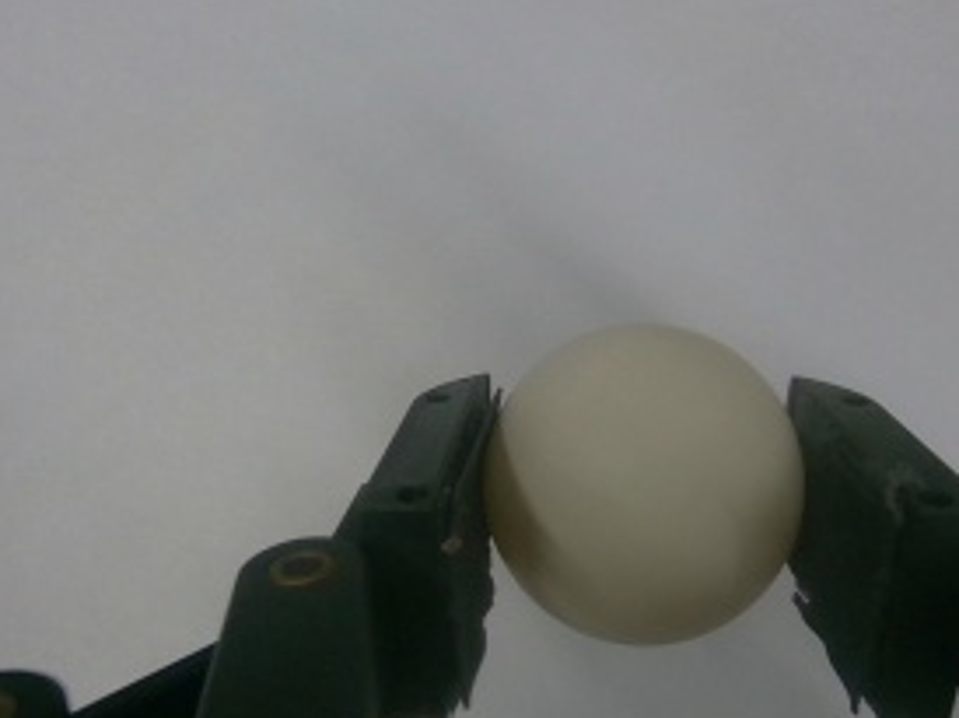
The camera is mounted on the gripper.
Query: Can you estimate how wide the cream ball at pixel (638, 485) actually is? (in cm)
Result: 3.7 cm
